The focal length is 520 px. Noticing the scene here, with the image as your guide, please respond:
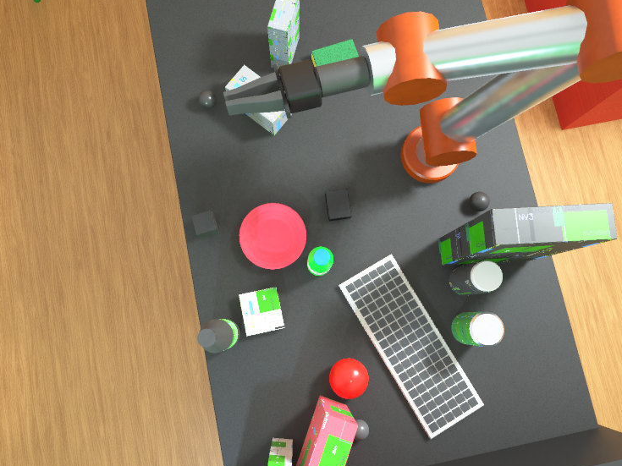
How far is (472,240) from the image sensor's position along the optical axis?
0.899 metres

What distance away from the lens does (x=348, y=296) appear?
3.515ft

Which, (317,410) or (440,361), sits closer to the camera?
(317,410)

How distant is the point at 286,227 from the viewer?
1.102 metres

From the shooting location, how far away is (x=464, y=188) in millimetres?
1131

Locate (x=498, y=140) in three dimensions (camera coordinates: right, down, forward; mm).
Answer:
(418, -205, 1151)

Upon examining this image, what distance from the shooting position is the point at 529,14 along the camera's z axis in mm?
685

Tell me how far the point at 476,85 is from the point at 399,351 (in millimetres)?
619

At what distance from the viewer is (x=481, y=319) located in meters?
0.964

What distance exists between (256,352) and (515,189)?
661 mm

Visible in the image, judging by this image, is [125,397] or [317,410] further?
[125,397]

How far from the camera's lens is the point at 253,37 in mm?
1175

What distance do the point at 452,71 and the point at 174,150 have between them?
2.079 ft

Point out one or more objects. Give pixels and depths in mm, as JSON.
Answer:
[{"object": "keyboard", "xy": [411, 346], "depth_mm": 1058}, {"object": "box", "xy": [528, 233], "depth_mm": 802}, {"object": "bottle", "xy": [218, 335], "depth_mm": 873}]

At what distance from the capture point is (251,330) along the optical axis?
3.417ft

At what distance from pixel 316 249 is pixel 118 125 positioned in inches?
43.18

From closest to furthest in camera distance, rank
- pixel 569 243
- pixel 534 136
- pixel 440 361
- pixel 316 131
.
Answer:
pixel 569 243 < pixel 440 361 < pixel 316 131 < pixel 534 136

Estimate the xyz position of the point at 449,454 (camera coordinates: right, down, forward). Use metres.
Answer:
(0.280, 0.448, 1.039)
